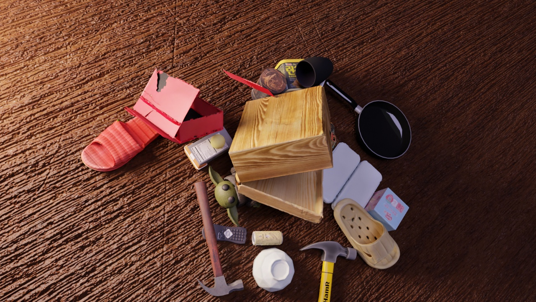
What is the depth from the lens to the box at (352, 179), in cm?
120.1
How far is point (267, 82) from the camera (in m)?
1.127
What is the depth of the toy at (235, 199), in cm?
106.3
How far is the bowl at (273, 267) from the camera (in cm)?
104.0
